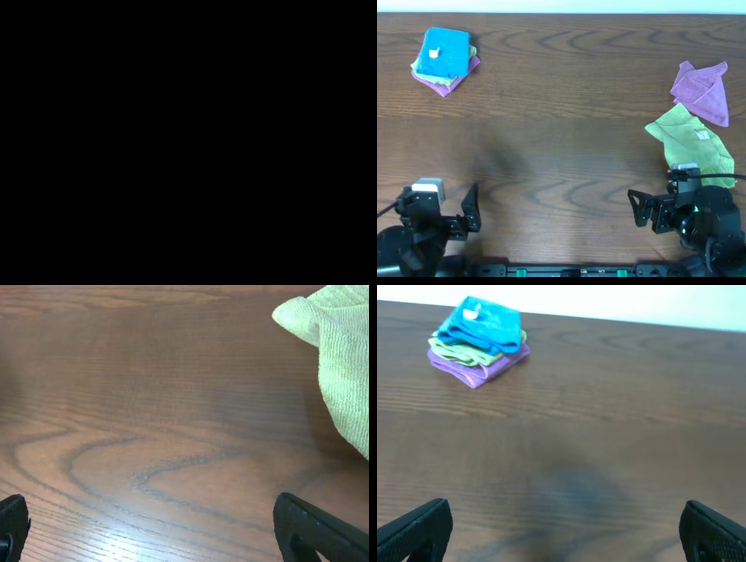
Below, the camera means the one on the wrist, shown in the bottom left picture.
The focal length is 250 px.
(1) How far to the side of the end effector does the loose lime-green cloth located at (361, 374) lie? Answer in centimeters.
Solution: 15.3 centimeters to the right
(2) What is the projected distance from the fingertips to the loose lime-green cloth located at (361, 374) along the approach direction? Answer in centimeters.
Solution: around 10.7 centimeters
